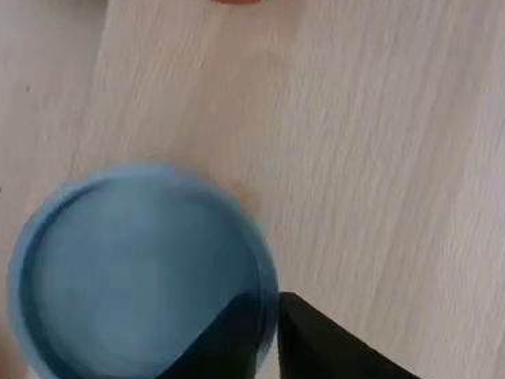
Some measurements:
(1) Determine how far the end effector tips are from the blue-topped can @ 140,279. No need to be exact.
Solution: I estimate 3 centimetres.
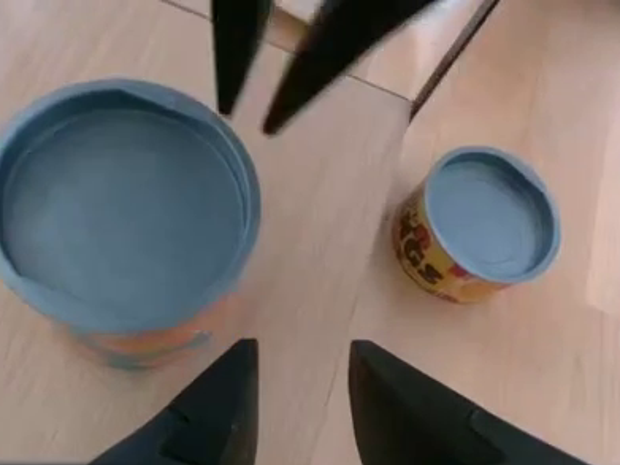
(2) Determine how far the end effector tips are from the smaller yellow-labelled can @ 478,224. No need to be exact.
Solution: I estimate 15 centimetres.
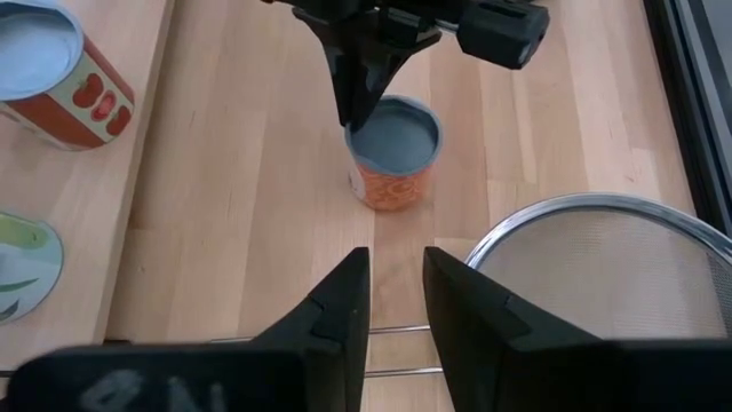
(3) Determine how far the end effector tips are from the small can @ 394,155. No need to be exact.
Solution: I estimate 15 centimetres.
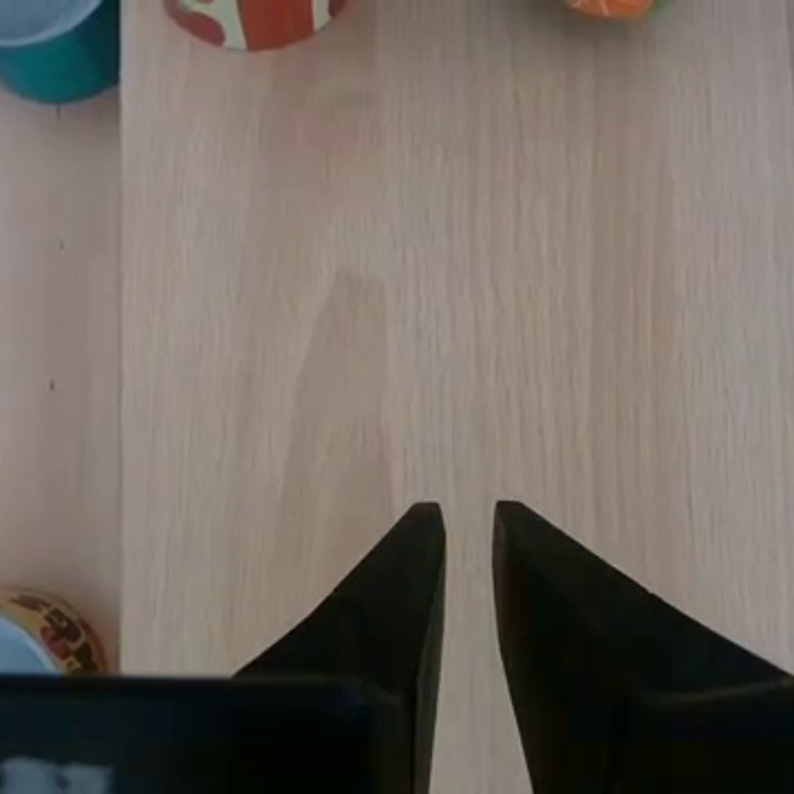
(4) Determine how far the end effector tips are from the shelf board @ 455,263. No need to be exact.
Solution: I estimate 11 centimetres.
